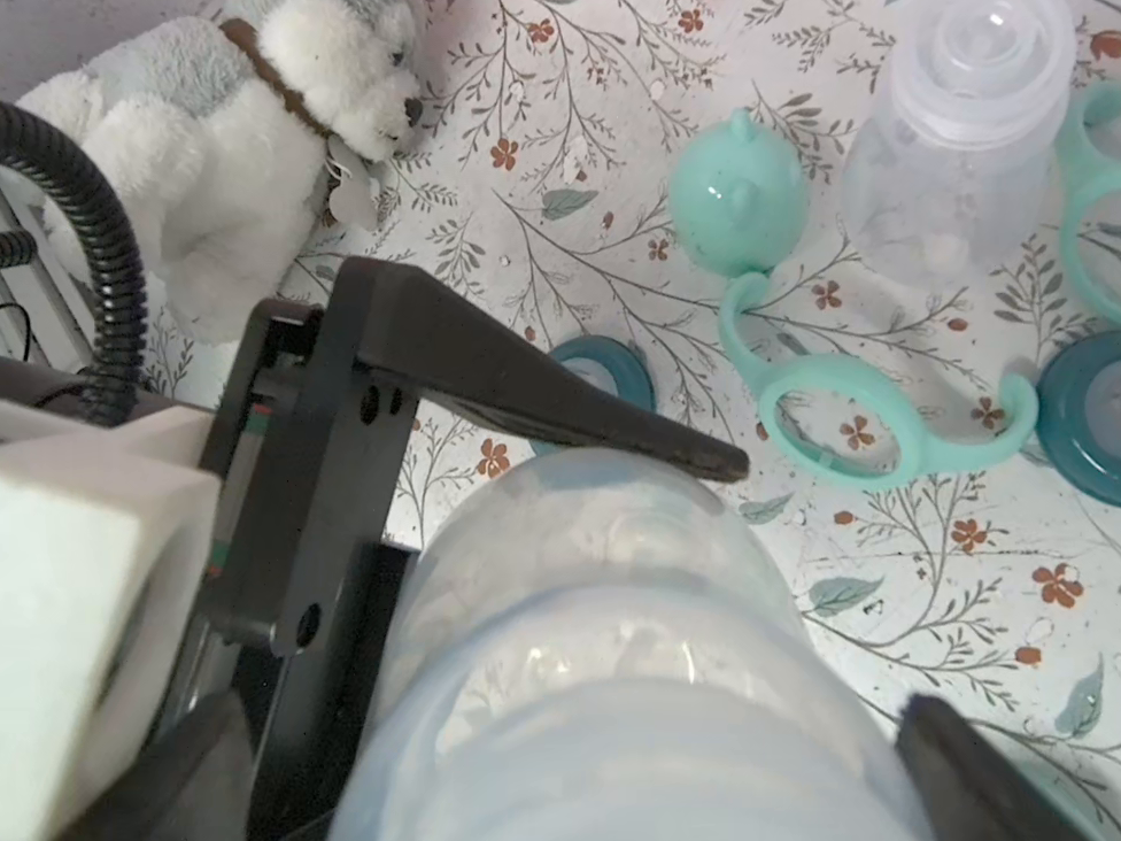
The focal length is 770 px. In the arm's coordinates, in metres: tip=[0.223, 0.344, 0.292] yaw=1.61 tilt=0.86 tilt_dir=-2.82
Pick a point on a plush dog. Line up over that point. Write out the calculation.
Plush dog: at (240, 107)
Spot straight below the gripper: (764, 649)
Gap right in the image ≈ -0.233 m
Gap up in the image ≈ 0.238 m
Image right, in the arm's axes = (cos(yaw), sin(yaw)) = (cos(1.61), sin(1.61)) = (-0.039, 0.999)
Image up, in the arm's axes = (-sin(yaw), cos(yaw)) = (-0.999, -0.039)
Move = gap right · image right + gap up · image up = -0.233 · (-0.039, 0.999) + 0.238 · (-0.999, -0.039) = (-0.229, -0.242) m
Goal = tip + move = (0.223, 0.344) + (-0.229, -0.242) = (-0.006, 0.102) m
Distance to move = √((-0.229)² + (-0.242)²) = 0.333 m
Lined up to begin with (within 0.02 m)? 0.333 ≥ 0.02, so no
